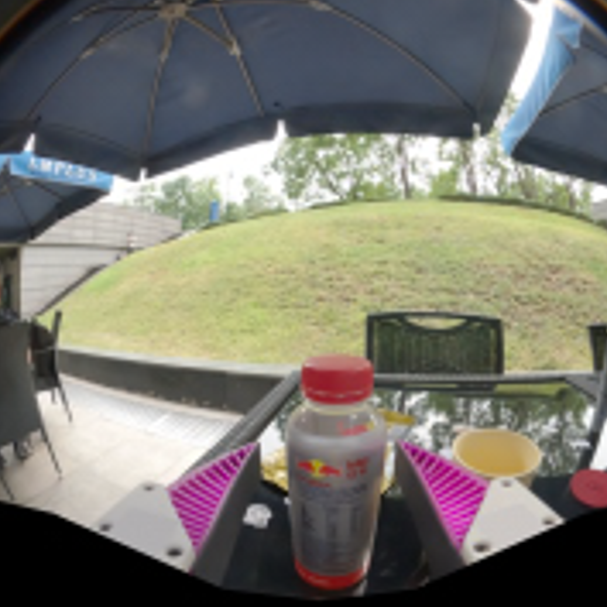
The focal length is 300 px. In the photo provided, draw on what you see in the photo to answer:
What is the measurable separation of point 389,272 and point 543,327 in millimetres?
2051

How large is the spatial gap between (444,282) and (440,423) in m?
3.332

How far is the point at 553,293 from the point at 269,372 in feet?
11.895

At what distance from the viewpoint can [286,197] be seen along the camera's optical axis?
5419mm

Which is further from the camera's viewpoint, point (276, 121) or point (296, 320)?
point (296, 320)

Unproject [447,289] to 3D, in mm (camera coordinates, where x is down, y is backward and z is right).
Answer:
(-189, -3259, 1691)

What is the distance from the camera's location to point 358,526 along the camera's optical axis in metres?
0.139

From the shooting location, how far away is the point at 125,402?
214.3 cm

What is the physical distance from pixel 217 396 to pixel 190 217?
4.957 m

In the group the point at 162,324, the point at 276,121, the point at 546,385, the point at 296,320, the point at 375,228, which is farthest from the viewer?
the point at 375,228

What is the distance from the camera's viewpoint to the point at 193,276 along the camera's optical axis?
456.8cm

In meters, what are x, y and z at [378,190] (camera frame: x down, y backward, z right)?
(-2.027, -4.938, 1.302)

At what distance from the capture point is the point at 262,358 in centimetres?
284.6

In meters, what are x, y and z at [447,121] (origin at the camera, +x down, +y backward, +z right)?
(-1.117, -1.392, 0.833)

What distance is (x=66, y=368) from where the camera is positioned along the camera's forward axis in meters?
2.696

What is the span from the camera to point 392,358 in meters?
0.922

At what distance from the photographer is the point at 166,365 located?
7.271 ft

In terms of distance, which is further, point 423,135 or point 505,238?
point 505,238

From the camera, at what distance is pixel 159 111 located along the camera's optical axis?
61.67 inches

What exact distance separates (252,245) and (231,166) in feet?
6.435

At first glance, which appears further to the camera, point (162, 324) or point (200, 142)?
point (162, 324)

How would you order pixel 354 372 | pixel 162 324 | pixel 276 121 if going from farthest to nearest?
pixel 162 324 → pixel 276 121 → pixel 354 372

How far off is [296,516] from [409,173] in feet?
17.896
